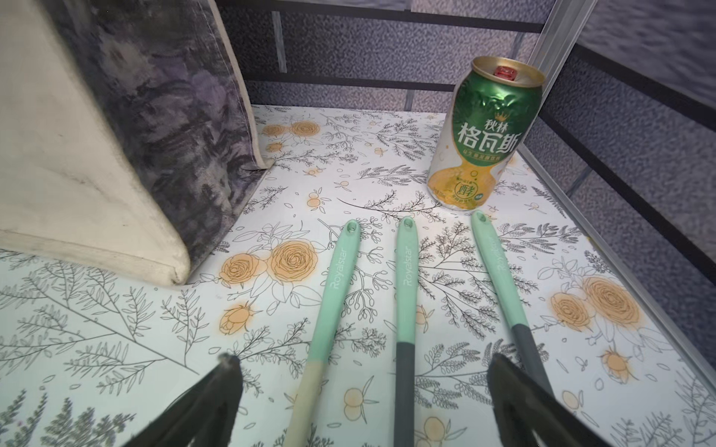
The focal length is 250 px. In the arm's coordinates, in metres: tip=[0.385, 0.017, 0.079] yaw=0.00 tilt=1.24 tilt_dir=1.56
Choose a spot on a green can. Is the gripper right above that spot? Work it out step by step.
Green can: at (498, 94)
Spot straight below the gripper: (355, 410)
Error right in the picture: about 0.092 m
Error up in the picture: about 0.158 m
Picture right, in the arm's axes = (cos(yaw), sin(yaw)) = (cos(0.00), sin(0.00)) = (1.000, 0.000)
Picture up, in the arm's axes = (-sin(yaw), cos(yaw)) = (0.000, 1.000)
Move = error right * picture right + error up * picture up = 0.092 * (1.000, 0.000) + 0.158 * (0.000, 1.000) = (0.092, 0.158) m
Target = tip + move = (0.385, 0.017) + (0.092, 0.158) = (0.477, 0.175) m
Length of the move = sqrt(0.092^2 + 0.158^2) = 0.183 m
Lined up (within 0.02 m)? 0.183 >= 0.02, so no
